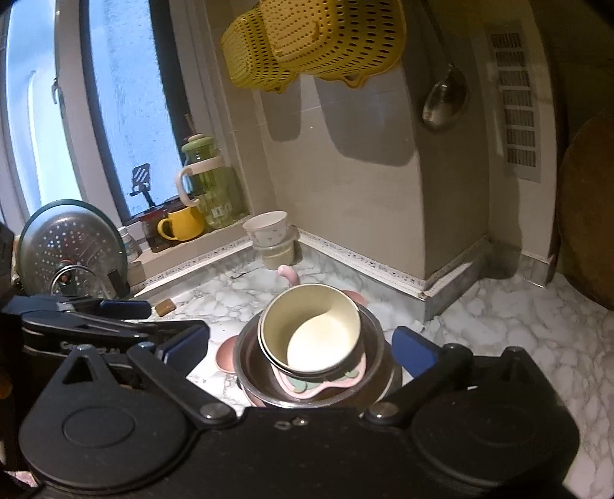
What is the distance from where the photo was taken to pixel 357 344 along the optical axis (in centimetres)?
30.4

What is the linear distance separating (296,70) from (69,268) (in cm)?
56.5

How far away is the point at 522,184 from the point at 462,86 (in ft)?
0.84

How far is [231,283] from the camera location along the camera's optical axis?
72.2 centimetres

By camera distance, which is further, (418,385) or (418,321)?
(418,321)

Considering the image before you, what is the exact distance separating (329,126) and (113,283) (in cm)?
59.1

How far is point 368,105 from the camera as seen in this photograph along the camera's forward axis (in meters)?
0.37

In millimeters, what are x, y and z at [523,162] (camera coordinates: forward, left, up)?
(387, -407, 179)

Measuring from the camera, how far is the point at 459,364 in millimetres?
74

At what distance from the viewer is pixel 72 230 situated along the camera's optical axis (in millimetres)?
525

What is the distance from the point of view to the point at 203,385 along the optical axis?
1.379 ft

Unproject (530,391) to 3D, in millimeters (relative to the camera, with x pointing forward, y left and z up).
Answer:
(52, -61, -35)

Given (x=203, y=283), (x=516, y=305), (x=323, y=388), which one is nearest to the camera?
(x=323, y=388)

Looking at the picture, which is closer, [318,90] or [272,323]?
[272,323]

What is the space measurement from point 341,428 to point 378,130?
408 millimetres

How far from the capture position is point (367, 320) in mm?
359

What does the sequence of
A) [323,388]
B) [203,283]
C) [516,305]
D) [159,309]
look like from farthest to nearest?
[203,283] > [159,309] > [516,305] > [323,388]

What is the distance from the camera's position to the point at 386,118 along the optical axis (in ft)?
1.16

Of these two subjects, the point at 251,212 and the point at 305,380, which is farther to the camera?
the point at 251,212

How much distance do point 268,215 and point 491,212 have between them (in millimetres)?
549

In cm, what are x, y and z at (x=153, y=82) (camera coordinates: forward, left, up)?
(60.3, 41.0, 49.3)

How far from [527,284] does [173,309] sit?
0.81 meters

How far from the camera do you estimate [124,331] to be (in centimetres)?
13.8
